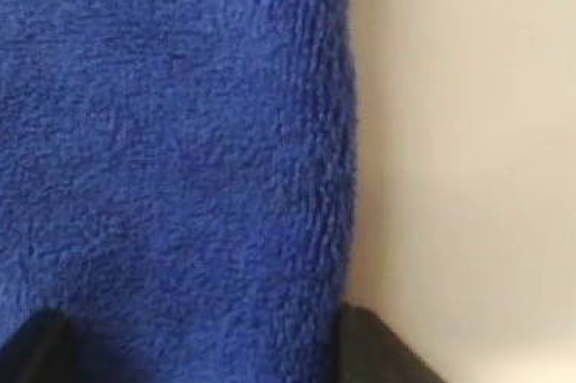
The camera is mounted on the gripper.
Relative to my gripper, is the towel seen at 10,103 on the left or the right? left
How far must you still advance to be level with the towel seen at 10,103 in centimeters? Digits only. 2
